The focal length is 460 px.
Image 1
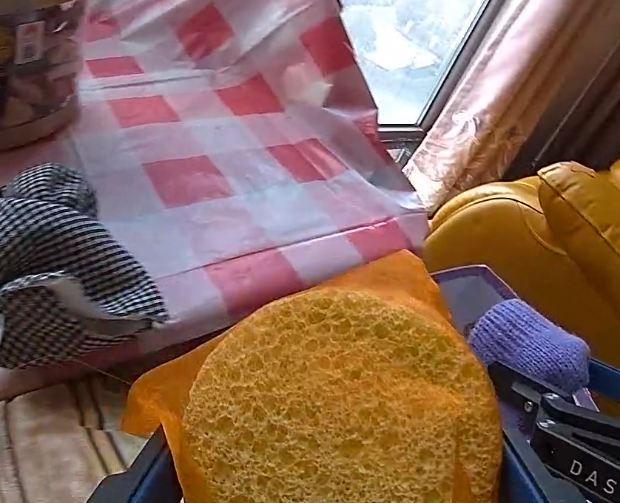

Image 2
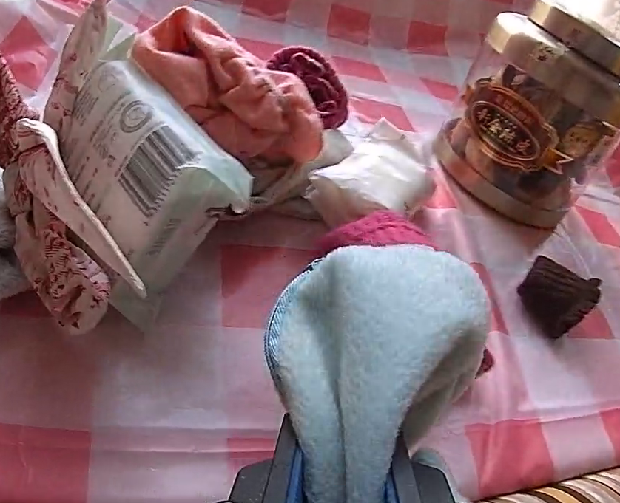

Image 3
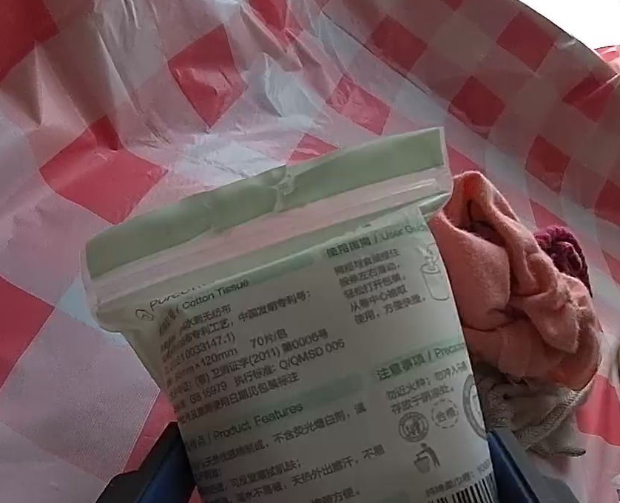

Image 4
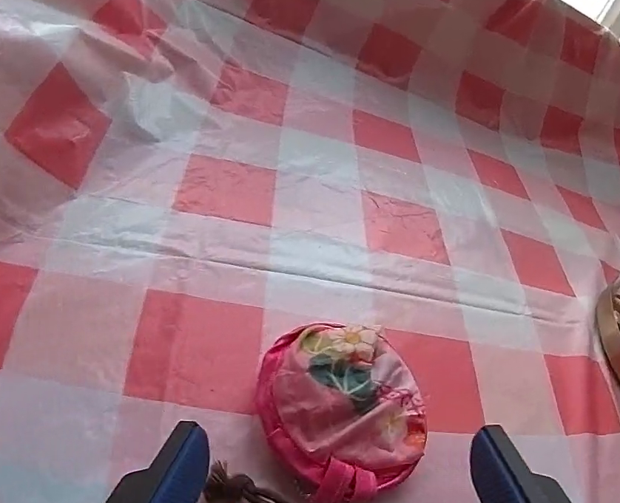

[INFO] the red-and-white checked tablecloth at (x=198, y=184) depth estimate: 26.3 centimetres
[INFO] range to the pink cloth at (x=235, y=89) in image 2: 20.8 centimetres
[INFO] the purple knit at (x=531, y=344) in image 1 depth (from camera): 21.0 centimetres
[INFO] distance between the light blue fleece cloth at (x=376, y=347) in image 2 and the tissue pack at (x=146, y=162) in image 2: 11.6 centimetres
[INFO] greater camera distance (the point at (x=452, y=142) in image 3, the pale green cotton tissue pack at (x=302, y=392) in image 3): The point at (x=452, y=142) in image 3
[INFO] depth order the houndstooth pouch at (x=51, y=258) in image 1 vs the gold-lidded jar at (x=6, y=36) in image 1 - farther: The gold-lidded jar
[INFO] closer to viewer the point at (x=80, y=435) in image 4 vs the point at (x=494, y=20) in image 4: The point at (x=80, y=435) in image 4
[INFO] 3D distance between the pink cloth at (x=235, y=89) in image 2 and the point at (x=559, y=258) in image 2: 27.9 centimetres
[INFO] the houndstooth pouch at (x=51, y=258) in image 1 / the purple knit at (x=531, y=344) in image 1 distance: 23.7 centimetres
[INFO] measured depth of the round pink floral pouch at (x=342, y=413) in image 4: 16.3 centimetres
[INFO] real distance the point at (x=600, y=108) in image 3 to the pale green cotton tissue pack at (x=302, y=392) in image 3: 54.5 centimetres
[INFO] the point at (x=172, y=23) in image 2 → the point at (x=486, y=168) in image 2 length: 24.5 centimetres
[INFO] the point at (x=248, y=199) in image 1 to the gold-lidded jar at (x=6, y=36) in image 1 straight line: 21.9 centimetres
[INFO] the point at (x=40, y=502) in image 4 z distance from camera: 12.7 centimetres
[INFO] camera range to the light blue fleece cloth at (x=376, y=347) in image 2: 10.0 centimetres
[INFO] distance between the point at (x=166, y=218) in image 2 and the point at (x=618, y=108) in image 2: 31.0 centimetres
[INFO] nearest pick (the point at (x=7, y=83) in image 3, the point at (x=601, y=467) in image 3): The point at (x=7, y=83) in image 3
